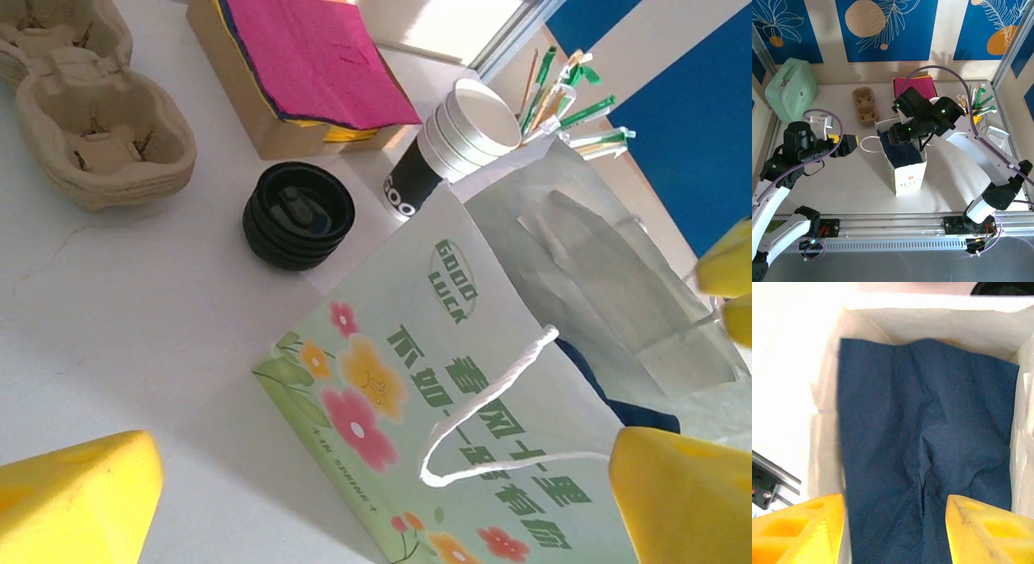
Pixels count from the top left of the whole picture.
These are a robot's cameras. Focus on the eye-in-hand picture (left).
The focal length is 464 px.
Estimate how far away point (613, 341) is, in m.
0.292
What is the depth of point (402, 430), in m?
0.260
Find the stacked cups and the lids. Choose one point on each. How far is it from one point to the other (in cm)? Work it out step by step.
Stacked cups: pixel (464, 141), depth ≈ 44.5 cm
Lids: pixel (298, 214), depth ≈ 41.4 cm
Offset in the image plane ≈ 17.2 cm
Depth offset = 44.5 - 41.4 = 3.1 cm
Straight-line distance = √(offset in the image plane² + depth offset²) = √(17.2² + 3.1²) = 17.5 cm
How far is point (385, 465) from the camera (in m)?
0.291
